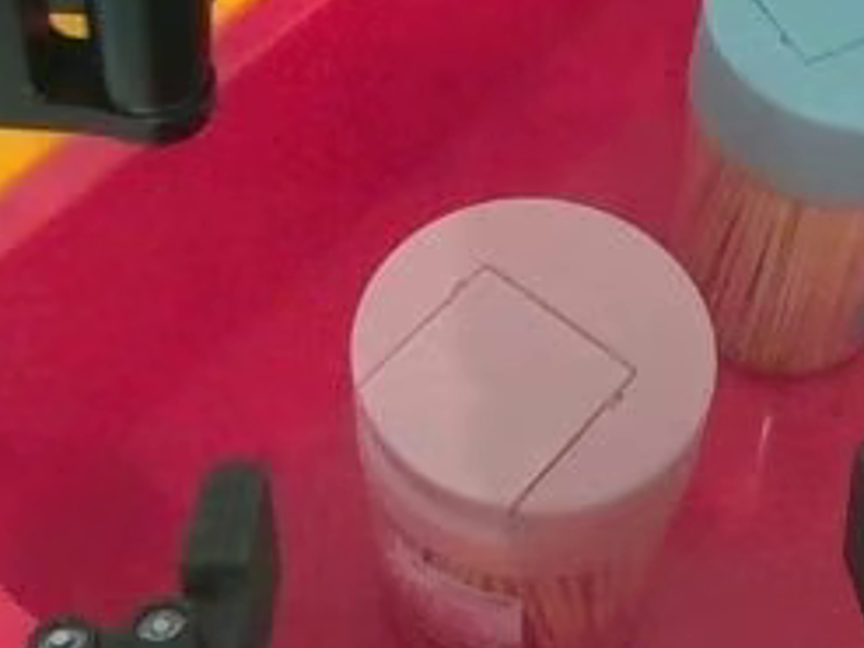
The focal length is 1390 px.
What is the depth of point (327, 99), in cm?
26.0
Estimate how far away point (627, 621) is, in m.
0.23
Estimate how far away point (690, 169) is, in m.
0.25
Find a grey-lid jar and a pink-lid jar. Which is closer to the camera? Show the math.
Grey-lid jar: at (844, 57), depth ≈ 21.9 cm
Pink-lid jar: at (536, 401), depth ≈ 18.2 cm
Compare the depths: 18.2 < 21.9
Closer to the camera: pink-lid jar
